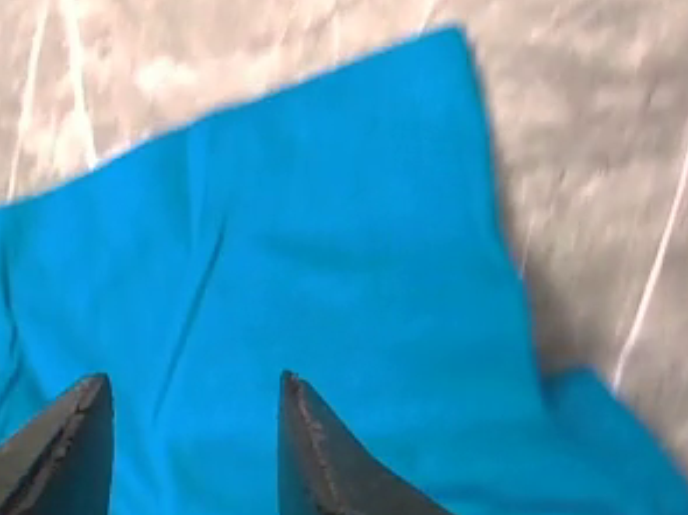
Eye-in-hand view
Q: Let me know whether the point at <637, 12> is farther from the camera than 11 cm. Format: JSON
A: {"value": true}
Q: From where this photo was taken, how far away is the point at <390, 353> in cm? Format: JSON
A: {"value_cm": 26}
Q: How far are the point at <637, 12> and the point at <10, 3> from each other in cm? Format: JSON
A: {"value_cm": 19}
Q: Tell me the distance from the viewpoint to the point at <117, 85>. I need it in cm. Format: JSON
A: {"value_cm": 29}
